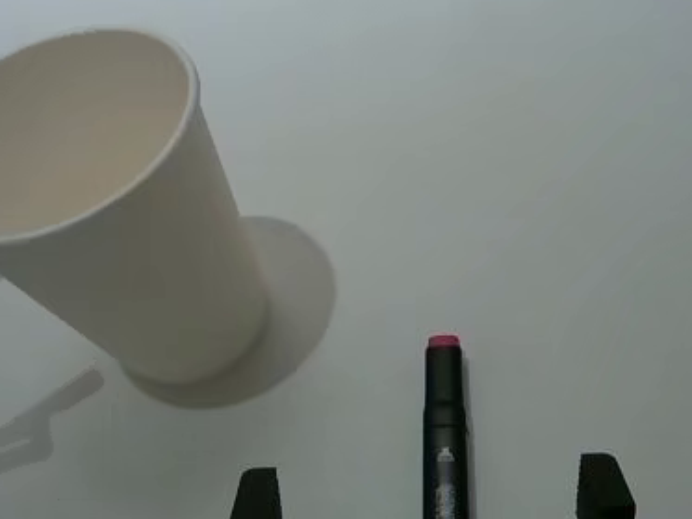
Measured from the camera, point 140,325 is 24.8 centimeters away.
Measured from the camera, point 71,102 is 27.4 centimeters away.
Measured from the camera, point 611,217 is 30.7 centimeters away.
